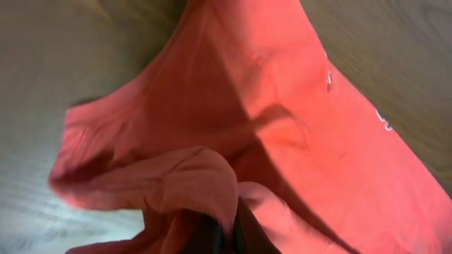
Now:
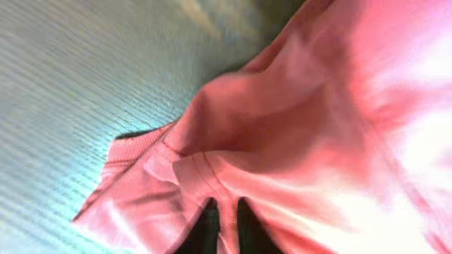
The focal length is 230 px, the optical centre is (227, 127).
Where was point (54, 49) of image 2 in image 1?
out of view
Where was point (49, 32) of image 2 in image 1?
out of view
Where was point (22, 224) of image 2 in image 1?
out of view
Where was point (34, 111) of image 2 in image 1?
out of view
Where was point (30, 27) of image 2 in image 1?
out of view
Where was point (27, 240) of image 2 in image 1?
out of view
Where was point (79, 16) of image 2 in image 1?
out of view
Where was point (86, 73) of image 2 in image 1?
out of view
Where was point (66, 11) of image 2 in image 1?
out of view
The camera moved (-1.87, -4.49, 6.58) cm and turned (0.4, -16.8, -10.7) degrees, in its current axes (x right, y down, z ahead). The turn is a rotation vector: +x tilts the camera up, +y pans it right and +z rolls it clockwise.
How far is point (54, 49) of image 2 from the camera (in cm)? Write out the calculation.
In image 1: out of view, so can't triangulate
Depth ≈ 14.3 cm
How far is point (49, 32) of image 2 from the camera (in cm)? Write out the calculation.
In image 1: out of view, so can't triangulate
Depth ≈ 14.1 cm
